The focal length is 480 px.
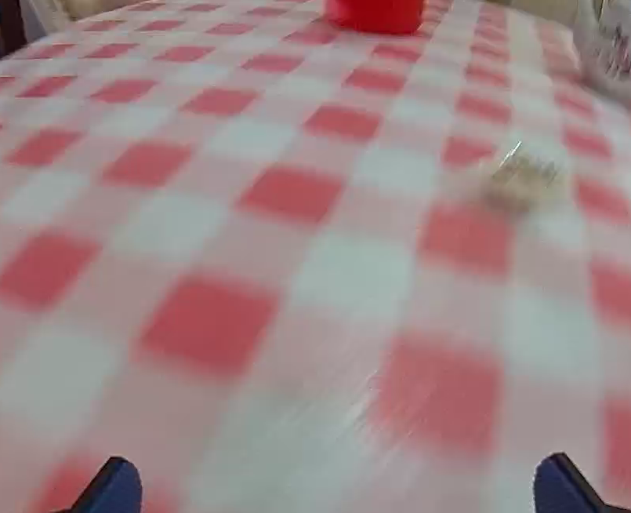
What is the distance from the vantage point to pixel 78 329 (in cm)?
21.5

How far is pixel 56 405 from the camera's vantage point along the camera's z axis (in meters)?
0.18

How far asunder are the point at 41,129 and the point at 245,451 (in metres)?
0.35

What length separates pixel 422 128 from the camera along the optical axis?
0.40 m

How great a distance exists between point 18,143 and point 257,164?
223 mm

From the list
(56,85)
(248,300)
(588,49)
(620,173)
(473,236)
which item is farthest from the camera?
(588,49)

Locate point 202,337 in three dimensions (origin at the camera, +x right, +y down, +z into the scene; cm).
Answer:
(-5.2, 3.6, 21.7)

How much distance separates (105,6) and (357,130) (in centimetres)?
98.4

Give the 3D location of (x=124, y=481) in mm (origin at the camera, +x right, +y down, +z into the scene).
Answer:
(-45, 50, 96)

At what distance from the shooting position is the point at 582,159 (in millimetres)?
395

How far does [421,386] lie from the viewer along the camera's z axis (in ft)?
0.67

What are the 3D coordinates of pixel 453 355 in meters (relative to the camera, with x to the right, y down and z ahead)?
(0.065, 0.046, 0.218)

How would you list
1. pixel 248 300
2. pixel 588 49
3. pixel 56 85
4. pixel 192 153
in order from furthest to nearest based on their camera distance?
pixel 588 49
pixel 56 85
pixel 192 153
pixel 248 300

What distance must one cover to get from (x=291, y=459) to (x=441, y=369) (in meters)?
0.08

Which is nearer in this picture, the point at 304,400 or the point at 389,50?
the point at 304,400

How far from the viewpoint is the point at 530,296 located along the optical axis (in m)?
0.25

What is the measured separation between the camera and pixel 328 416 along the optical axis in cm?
19.0

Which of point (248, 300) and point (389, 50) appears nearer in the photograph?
point (248, 300)

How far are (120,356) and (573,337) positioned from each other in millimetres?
230

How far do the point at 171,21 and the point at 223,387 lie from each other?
2.036 feet

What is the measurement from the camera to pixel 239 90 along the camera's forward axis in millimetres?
431

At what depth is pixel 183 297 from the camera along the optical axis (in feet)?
0.77

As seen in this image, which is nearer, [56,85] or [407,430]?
[407,430]
